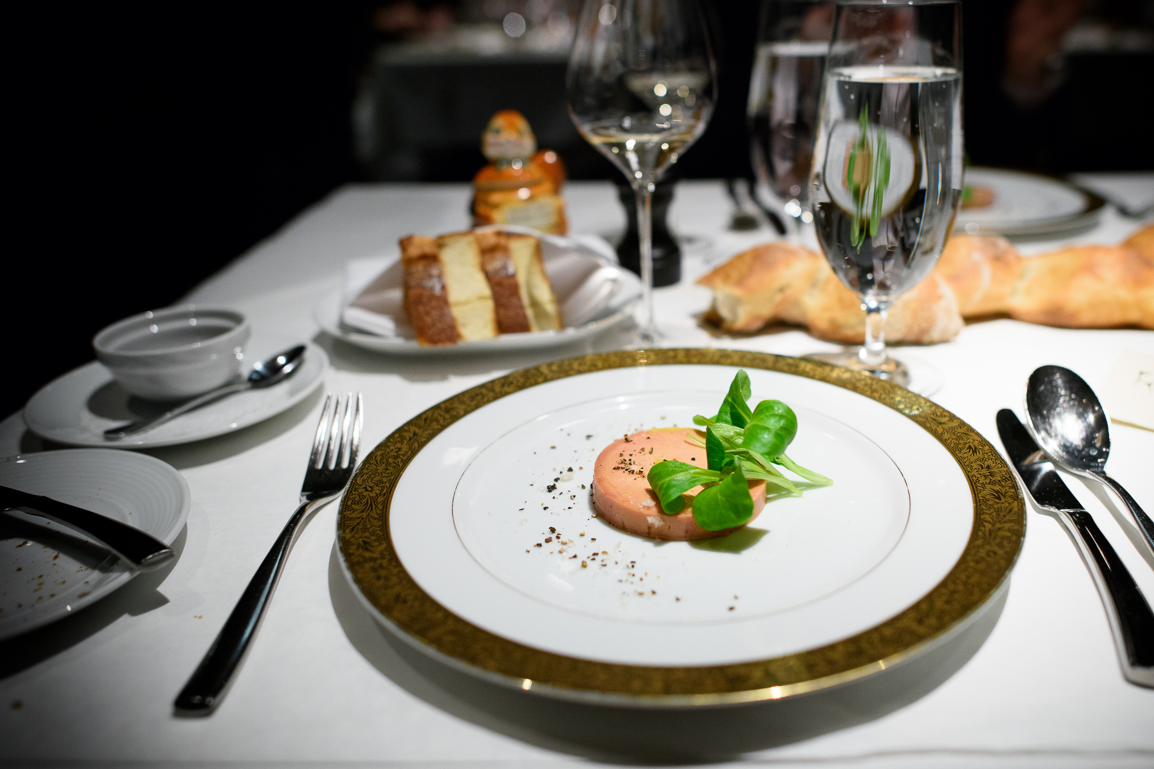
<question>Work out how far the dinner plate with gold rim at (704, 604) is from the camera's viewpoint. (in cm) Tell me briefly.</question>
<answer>Approximately 33.2 centimetres.</answer>
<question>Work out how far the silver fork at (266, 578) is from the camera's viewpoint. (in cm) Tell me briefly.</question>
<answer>Approximately 35.5 centimetres.</answer>
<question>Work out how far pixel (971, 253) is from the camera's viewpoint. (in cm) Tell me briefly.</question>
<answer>Approximately 63.0 centimetres.</answer>
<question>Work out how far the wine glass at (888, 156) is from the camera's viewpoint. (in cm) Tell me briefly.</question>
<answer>Approximately 47.3 centimetres.</answer>
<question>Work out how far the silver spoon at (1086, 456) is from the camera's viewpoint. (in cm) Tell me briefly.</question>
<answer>Approximately 43.5 centimetres.</answer>
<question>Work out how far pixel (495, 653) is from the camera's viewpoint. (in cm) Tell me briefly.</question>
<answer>Approximately 29.5 centimetres.</answer>
